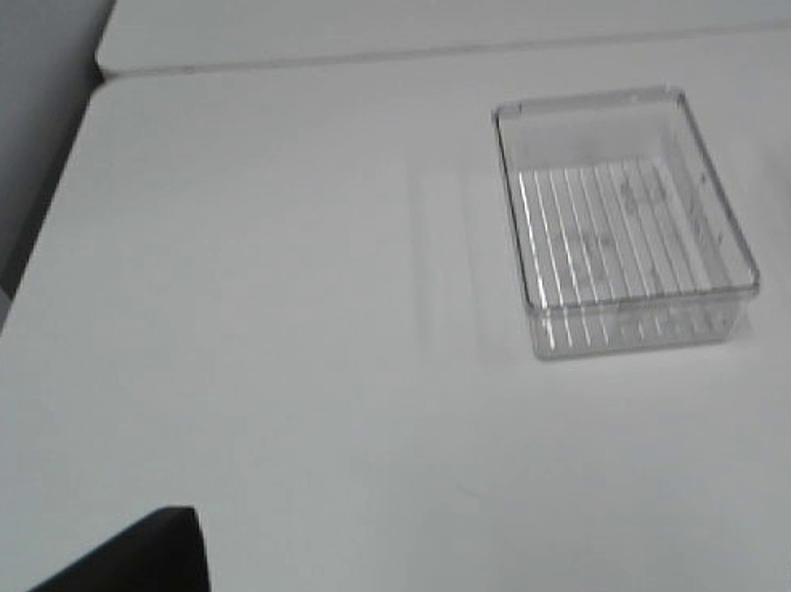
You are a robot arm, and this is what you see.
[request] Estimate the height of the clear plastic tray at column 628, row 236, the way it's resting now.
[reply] It's 0.048 m tall.
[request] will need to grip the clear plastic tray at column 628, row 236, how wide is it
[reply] About 0.140 m, judging by the image.
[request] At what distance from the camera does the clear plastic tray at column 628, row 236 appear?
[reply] That's 0.539 m.
